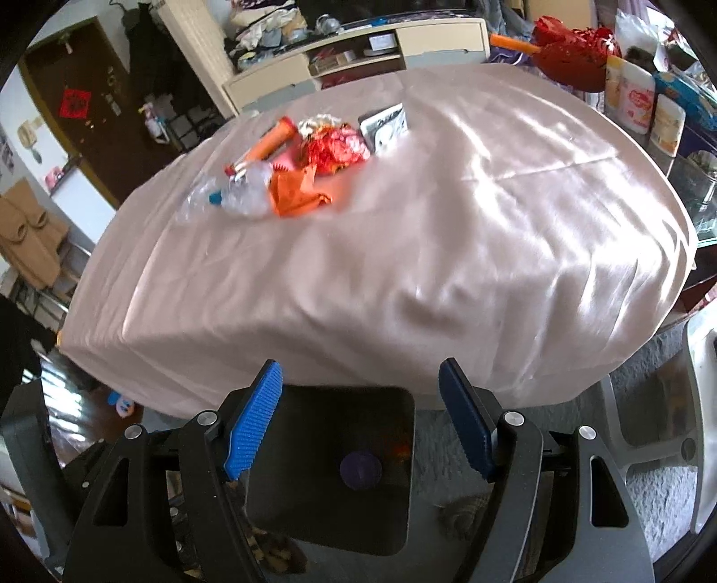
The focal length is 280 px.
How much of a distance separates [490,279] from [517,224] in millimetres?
48

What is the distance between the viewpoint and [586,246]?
0.133 metres

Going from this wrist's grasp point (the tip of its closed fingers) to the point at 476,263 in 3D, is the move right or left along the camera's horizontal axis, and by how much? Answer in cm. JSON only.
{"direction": "right", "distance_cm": 6.8}

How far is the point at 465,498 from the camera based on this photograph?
353 mm

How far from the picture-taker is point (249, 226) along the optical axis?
0.239m

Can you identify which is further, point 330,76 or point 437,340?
point 330,76

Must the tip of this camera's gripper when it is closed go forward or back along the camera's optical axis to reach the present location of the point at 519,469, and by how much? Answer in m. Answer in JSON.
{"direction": "back", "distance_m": 0.080}

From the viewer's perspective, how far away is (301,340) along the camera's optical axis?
19.1cm

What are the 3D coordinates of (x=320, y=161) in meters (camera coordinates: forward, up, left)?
(0.225, 0.120, 0.034)

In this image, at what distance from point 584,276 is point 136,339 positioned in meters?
0.395

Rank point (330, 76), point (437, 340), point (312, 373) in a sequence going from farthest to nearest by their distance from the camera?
point (330, 76), point (312, 373), point (437, 340)

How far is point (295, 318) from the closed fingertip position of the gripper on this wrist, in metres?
0.064

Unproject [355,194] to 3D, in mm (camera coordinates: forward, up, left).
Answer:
(216, 83, 2)

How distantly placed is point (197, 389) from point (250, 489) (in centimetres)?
15.0

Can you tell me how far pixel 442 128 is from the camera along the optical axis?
24.3cm

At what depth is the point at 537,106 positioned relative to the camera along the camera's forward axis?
234 millimetres

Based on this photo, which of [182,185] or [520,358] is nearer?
[520,358]

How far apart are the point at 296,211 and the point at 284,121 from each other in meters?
0.139

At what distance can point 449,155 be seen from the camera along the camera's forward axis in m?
0.212

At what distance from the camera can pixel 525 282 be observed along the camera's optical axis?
0.142m

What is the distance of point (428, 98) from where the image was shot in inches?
11.75

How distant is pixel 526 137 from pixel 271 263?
26.7 centimetres

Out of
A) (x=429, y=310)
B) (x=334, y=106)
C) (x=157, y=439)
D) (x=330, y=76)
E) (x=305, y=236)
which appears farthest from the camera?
(x=330, y=76)

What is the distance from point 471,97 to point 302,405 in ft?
1.481

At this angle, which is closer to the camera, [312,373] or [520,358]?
[520,358]

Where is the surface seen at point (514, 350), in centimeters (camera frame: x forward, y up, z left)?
(19.8, -4.6, -12.8)

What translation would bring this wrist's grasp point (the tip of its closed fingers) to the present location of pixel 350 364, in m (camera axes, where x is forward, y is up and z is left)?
(0.099, -0.022, 0.008)
